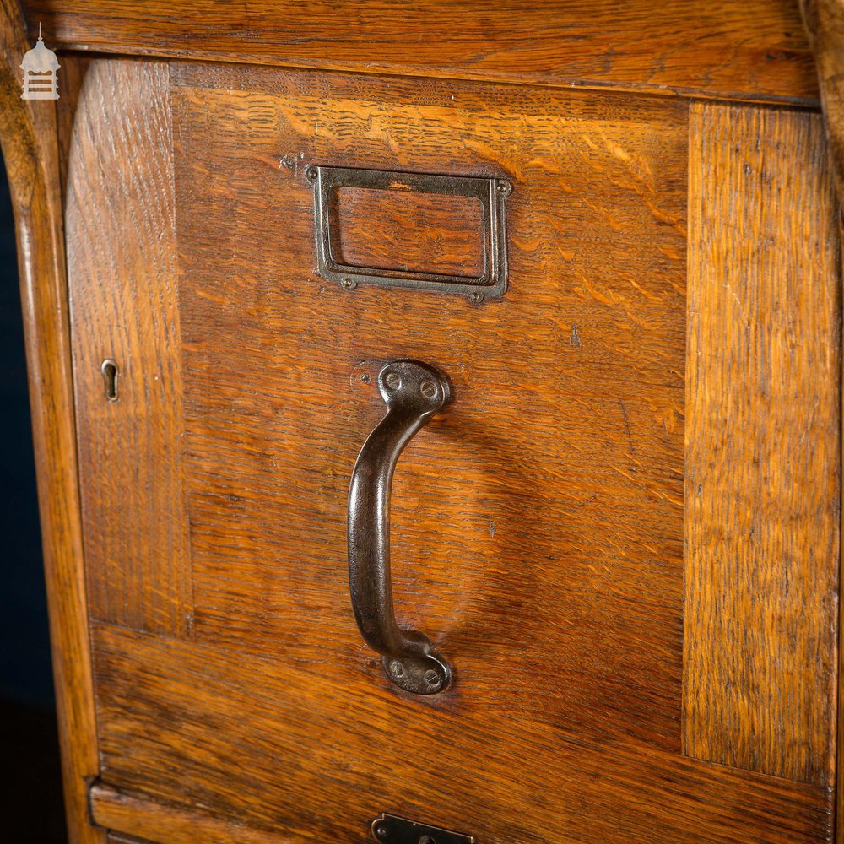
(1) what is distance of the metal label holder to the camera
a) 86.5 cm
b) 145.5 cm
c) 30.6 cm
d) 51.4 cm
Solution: a
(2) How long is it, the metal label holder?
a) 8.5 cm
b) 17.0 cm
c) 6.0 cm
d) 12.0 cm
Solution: a
